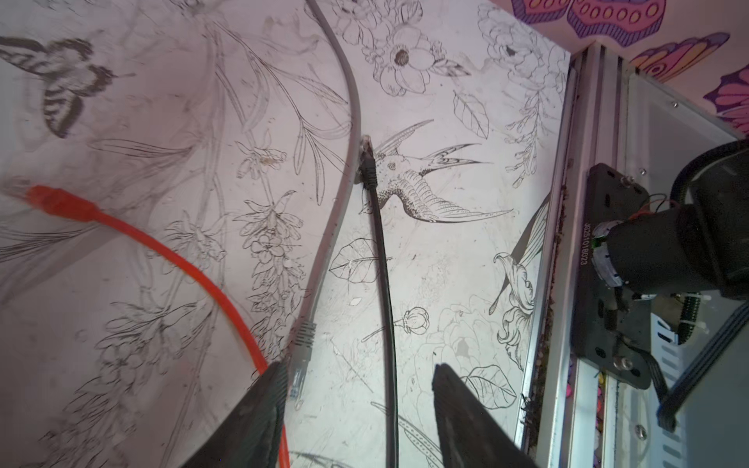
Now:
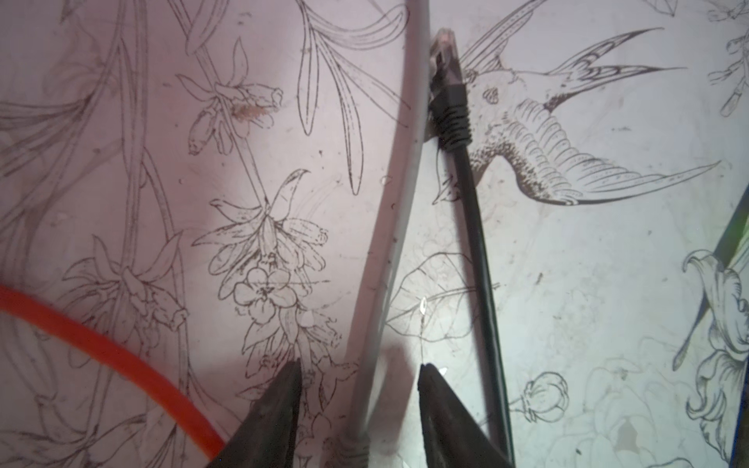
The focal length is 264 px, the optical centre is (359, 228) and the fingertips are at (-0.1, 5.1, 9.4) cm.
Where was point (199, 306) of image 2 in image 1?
[232, 251]
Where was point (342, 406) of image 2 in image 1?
[302, 311]
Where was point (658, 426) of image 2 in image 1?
[481, 345]
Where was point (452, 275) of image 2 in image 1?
[367, 250]
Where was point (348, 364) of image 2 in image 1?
[308, 289]
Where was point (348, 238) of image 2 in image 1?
[314, 226]
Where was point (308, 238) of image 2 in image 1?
[292, 223]
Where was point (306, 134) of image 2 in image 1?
[296, 174]
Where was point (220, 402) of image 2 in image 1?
[237, 300]
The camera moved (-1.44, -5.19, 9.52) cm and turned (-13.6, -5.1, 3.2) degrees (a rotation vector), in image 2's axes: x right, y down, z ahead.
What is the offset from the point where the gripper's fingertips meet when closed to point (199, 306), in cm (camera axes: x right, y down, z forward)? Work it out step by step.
Same point in image 1: (232, 251)
Lens distortion: small
Corrected for the turn = (232, 251) rotated by (13.6, 5.1, -3.2) degrees = (259, 195)
Shift in y = 195 - 306 = -111 px
Pixels from centre = 195 - 228 = -33 px
Depth = (focal length * move down - pixels from centre * move ahead) / shift = (264 * (-5.19) - (-33) * 9.52) / (-111) = (-1370.16 - (-314.16)) / (-111) = -1056 / (-111) = 9.5 cm
Right of the camera = (x - centre x) * depth / focal length = (199 - 359) * 9.5 / 264 = -5.8 cm
Down from the camera = (y - centre y) * depth / focal length = (306 - 228) * 9.5 / 264 = 2.8 cm
Offset = (right, down, depth) - fingertips = (-5.8, 2.8, 9.5) - (-0.1, 5.1, 9.4) = (-5.7, -2.3, 0.1) cm
If I closed now, would that point be between the fingertips? no
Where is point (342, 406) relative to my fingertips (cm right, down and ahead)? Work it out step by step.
Same point in image 1: (302, 311)
Lens distortion: small
Corrected for the turn = (302, 311) rotated by (13.6, 5.1, -3.2) degrees = (331, 247)
Shift in y = 247 - 406 = -159 px
Pixels from centre = 247 - 228 = 19 px
Depth = (focal length * move down - pixels from centre * move ahead) / shift = (264 * (-5.19) - 19 * 9.52) / (-159) = (-1370.16 - 180.88) / (-159) = -1551.04 / (-159) = 9.8 cm
Right of the camera: about -0.6 cm
Down from the camera: about 6.2 cm
Offset = (right, down, depth) - fingertips = (-0.6, 6.2, 9.8) - (-0.1, 5.1, 9.4) = (-0.5, 1.1, 0.4) cm
If I closed now, would that point be between the fingertips? maybe
